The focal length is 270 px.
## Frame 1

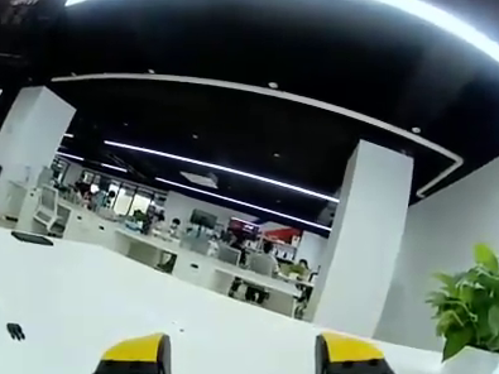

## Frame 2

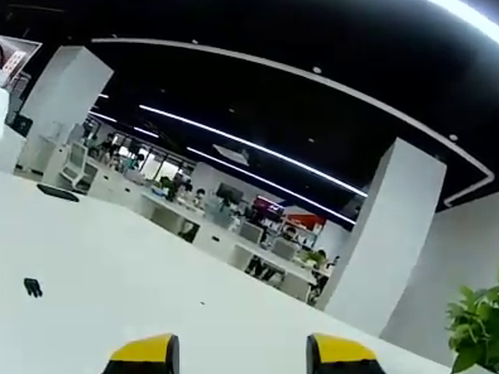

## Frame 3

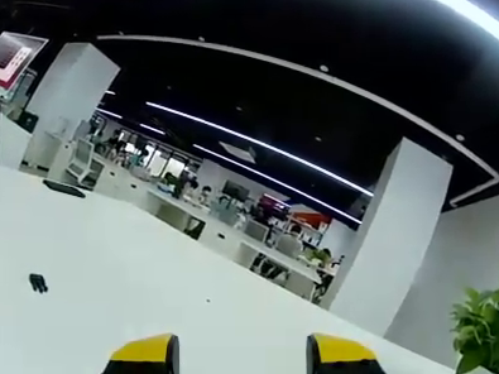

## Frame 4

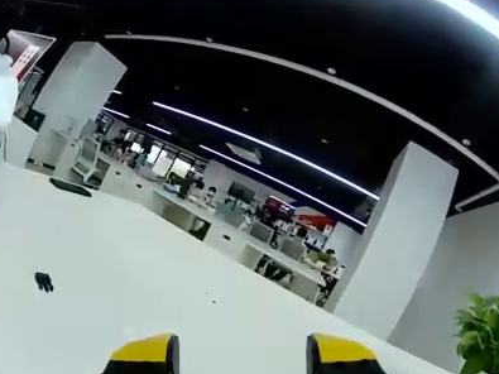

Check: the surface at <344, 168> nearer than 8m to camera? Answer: yes
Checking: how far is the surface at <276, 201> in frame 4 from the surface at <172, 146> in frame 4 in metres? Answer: 1.81m
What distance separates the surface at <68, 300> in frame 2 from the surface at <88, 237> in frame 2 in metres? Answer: 0.28m
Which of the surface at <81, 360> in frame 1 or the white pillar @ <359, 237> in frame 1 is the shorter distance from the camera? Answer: the surface at <81, 360> in frame 1
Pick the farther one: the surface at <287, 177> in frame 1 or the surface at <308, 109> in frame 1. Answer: the surface at <287, 177> in frame 1
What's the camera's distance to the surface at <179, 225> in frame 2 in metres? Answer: 3.23m
